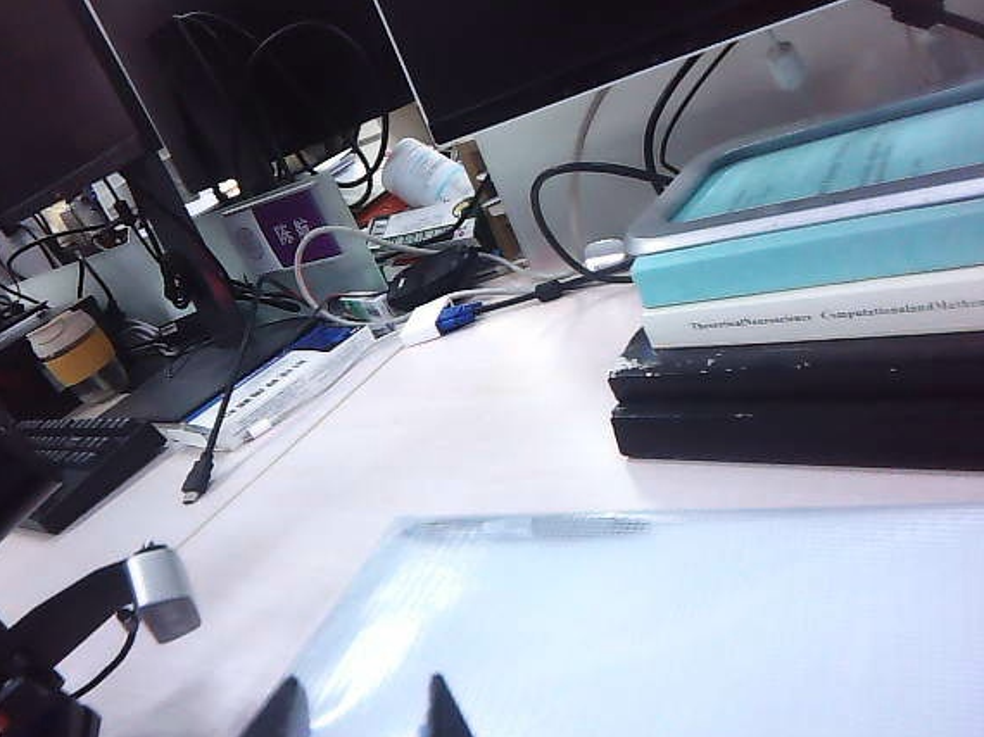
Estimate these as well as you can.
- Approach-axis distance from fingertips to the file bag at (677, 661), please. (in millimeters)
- 141 mm more.
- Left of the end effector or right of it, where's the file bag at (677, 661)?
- Right, as far as I can tell.
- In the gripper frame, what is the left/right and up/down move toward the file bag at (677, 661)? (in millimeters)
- You'd move 95 mm right and 167 mm down.
